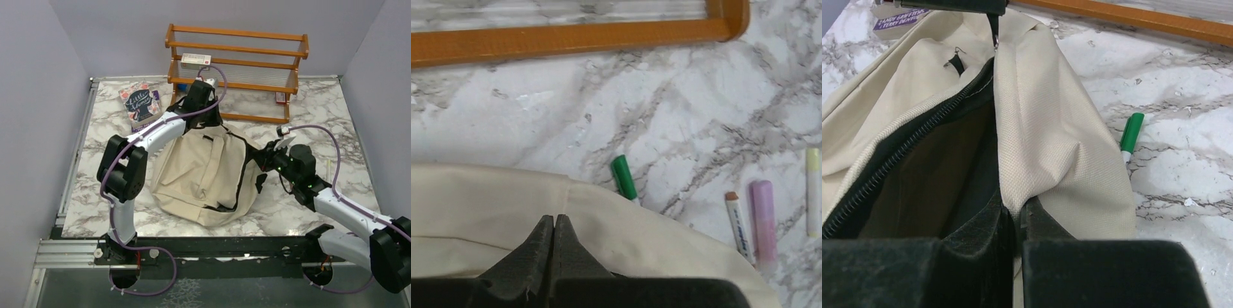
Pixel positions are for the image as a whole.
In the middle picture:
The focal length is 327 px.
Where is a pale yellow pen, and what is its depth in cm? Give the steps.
Position in the image: (812, 191)
Edge pixels: (812, 147), (812, 237)
Size in the image = 237 - 147 = 90 px
Actual size: about 12.6 cm
Distance from the camera = focal length * actual size / size in the image = 327 * 12.6 / 90 = 45.8 cm
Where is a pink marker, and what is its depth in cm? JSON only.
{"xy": [763, 222], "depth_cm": 38.3}
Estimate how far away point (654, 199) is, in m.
0.33
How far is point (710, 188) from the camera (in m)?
0.36
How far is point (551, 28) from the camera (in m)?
0.24
